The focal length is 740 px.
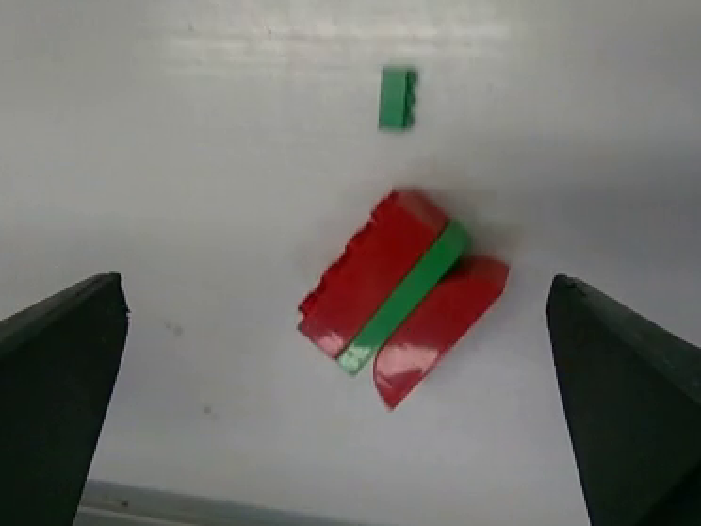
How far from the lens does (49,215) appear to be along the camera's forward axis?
1.107ft

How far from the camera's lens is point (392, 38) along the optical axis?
27.3 cm

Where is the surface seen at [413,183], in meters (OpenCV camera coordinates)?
(0.024, -0.031, 0.286)

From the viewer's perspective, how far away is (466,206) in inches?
11.13

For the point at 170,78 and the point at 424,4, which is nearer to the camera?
the point at 424,4

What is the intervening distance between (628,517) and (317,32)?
0.22 metres

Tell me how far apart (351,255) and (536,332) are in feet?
0.26

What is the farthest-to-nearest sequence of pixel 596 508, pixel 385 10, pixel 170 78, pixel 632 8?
1. pixel 170 78
2. pixel 385 10
3. pixel 632 8
4. pixel 596 508

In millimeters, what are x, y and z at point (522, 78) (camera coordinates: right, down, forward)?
(63, -67, 264)

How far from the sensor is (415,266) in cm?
26.2

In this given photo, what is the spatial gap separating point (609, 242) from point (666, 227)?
20mm

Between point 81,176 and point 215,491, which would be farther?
point 215,491

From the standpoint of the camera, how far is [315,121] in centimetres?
29.0

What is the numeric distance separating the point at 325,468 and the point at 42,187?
0.18 metres

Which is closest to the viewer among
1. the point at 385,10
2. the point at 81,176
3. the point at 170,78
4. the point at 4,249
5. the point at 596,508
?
the point at 596,508

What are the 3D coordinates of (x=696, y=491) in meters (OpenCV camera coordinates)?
(0.040, 0.026, 0.086)

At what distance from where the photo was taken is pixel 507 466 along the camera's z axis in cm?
30.7

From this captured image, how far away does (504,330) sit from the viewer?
11.49 inches

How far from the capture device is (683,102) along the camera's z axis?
251mm

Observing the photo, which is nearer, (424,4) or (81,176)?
(424,4)

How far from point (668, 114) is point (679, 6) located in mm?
37

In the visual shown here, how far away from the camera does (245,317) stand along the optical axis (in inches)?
12.70

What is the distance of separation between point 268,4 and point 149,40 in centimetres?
5.5
